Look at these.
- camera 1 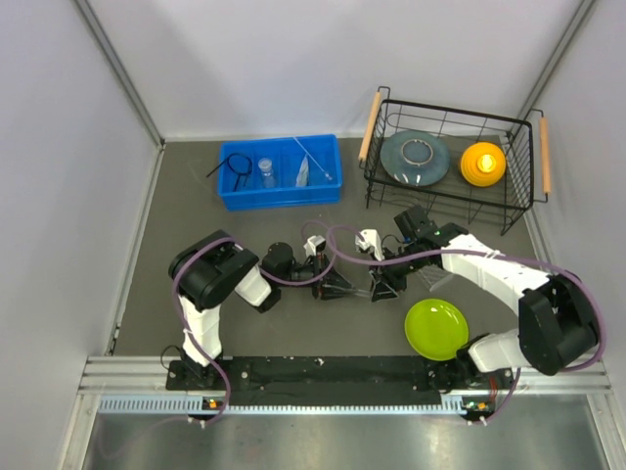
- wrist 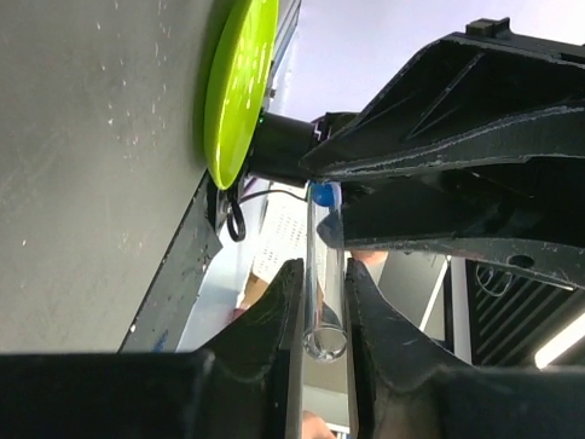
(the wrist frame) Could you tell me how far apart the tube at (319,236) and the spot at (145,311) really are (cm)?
16.5
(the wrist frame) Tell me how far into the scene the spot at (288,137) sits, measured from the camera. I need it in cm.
42.7
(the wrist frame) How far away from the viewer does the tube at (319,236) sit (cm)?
15.7
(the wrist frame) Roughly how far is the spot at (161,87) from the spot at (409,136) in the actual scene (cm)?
11.5
